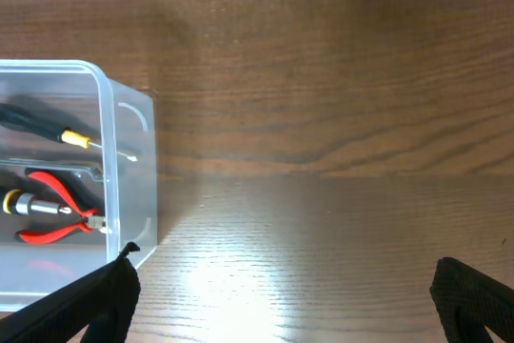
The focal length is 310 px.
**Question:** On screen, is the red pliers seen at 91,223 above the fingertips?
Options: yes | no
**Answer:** yes

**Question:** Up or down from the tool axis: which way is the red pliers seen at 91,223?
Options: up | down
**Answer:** down

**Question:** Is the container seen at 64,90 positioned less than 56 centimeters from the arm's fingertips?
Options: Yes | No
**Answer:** Yes

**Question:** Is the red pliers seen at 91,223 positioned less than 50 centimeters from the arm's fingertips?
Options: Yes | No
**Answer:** Yes

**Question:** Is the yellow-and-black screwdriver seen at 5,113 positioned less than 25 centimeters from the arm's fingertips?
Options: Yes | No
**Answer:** No

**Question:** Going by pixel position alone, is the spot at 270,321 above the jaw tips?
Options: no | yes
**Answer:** no

